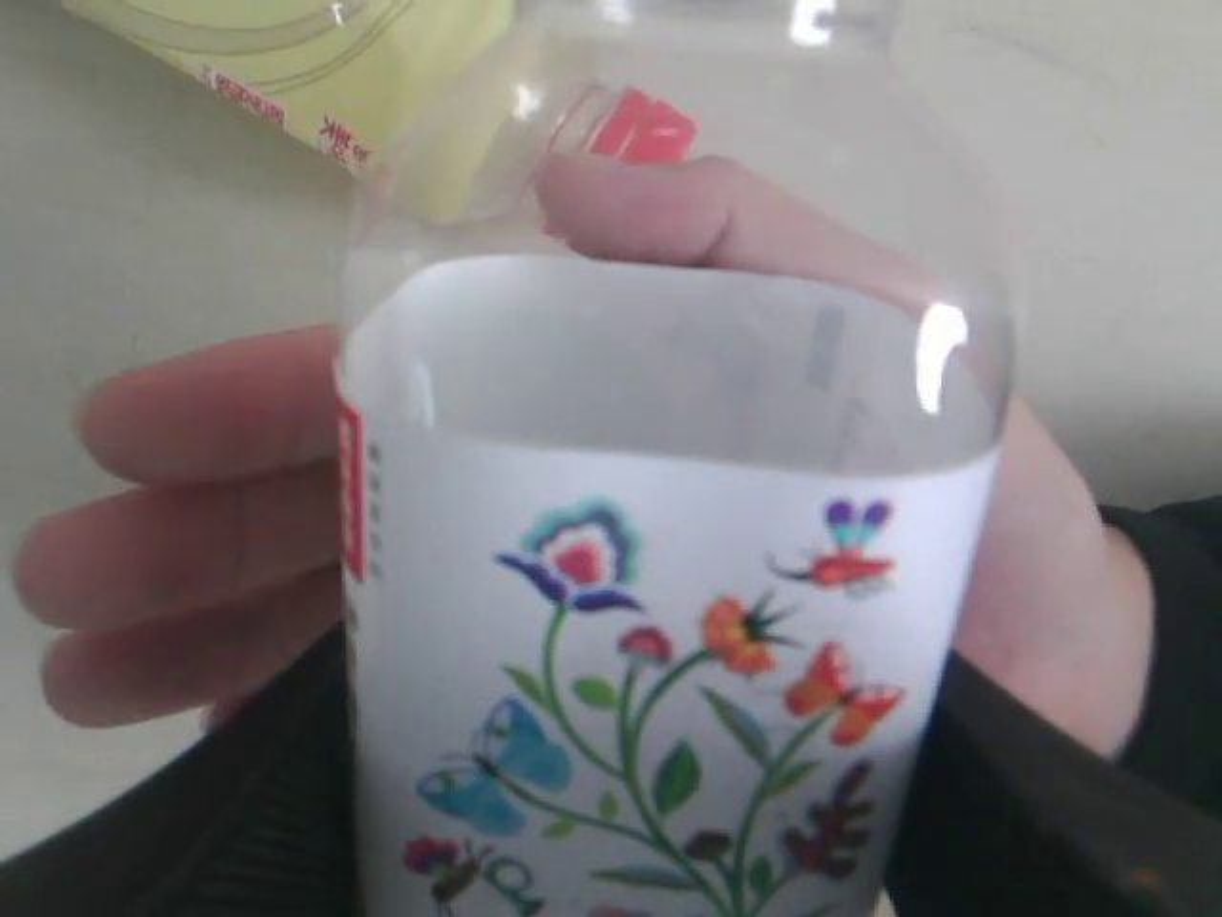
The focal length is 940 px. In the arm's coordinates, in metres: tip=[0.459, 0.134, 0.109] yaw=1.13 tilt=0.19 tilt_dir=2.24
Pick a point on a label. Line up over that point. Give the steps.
Label: pixel (669, 631)
Where the gripper would land: (562, 455)
Error right in the picture ≈ -0.003 m
Error up in the picture ≈ 0.026 m, ignoring height (the point only appears below the landing spot because of the viewpoint)
Picture right, in the arm's axes = (cos(yaw), sin(yaw)) = (cos(1.13), sin(1.13)) = (0.427, 0.904)
Picture up, in the arm's axes = (-sin(yaw), cos(yaw)) = (-0.904, 0.427)
Move = error right × picture right + error up × picture up = -0.003 × (0.427, 0.904) + 0.026 × (-0.904, 0.427) = (-0.025, 0.008) m
Goal = tip + move = (0.459, 0.134) + (-0.025, 0.008) = (0.434, 0.142) m
Length of the move = √((-0.025)² + 0.008²) = 0.026 m
Lined up already (within 0.02 m)? 0.026 ≥ 0.02, so no
